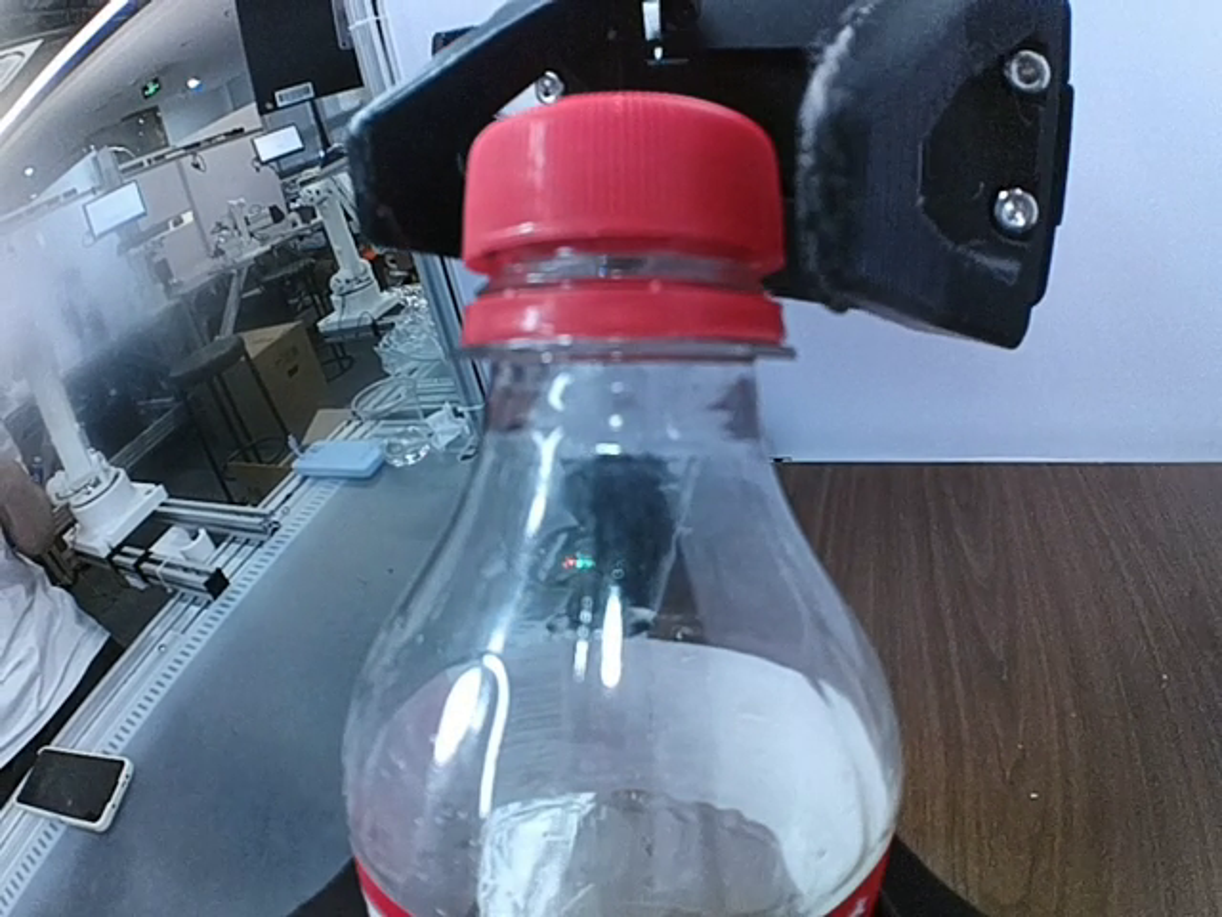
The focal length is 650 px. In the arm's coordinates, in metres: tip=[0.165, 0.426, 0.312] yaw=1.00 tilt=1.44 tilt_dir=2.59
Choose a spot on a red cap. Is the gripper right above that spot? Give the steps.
Red cap: pixel (617, 172)
Spot straight below the gripper: (630, 801)
Offset right in the picture ≈ 0.013 m (as if seen from straight overhead; perspective puts the point's pixel left of the landing spot)
Offset up in the picture ≈ 0.007 m
Picture right, in the arm's axes = (cos(yaw), sin(yaw)) = (cos(1.00), sin(1.00)) = (0.540, 0.841)
Picture up, in the arm's axes = (-sin(yaw), cos(yaw)) = (-0.841, 0.540)
Move = offset right × picture right + offset up × picture up = 0.013 × (0.540, 0.841) + 0.007 × (-0.841, 0.540) = (0.001, 0.015) m
Goal = tip + move = (0.165, 0.426) + (0.001, 0.015) = (0.166, 0.441) m
Distance to move = √(0.001² + 0.015²) = 0.015 m
Lined up (within 0.02 m)? 0.015 < 0.02, so yes
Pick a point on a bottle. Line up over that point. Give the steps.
Bottle: pixel (621, 715)
Spot straight below the gripper: (630, 801)
Offset right in the picture ≈ 0.006 m
Offset up in the picture ≈ -0.015 m (as if seen from straight overhead; perspective puts the point's pixel above the landing spot)
Picture right, in the arm's axes = (cos(yaw), sin(yaw)) = (cos(1.00), sin(1.00)) = (0.540, 0.841)
Picture up, in the arm's axes = (-sin(yaw), cos(yaw)) = (-0.841, 0.540)
Move = offset right × picture right + offset up × picture up = 0.006 × (0.540, 0.841) + (-0.015) × (-0.841, 0.540) = (0.016, -0.003) m
Goal = tip + move = (0.165, 0.426) + (0.016, -0.003) = (0.181, 0.423) m
Distance to move = √(0.016² + (-0.003)²) = 0.016 m
Lined up to begin with (within 0.02 m)? 0.016 < 0.02, so yes
